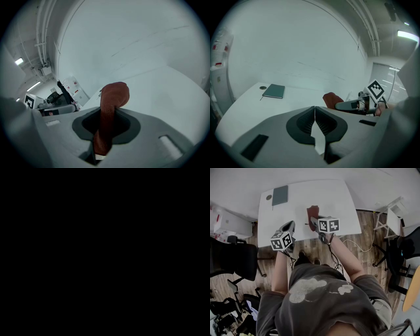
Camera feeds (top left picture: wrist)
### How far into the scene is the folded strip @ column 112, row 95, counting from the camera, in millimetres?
It's 99 mm away.

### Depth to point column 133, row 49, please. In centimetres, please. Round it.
It's about 39 cm away.

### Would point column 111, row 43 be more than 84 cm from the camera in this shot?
No

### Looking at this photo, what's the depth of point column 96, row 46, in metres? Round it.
I'd say 0.55 m.

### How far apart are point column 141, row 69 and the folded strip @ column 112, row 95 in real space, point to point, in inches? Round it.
Best guess: 21 in.

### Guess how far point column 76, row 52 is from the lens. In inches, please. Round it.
It's roughly 30 in from the lens.

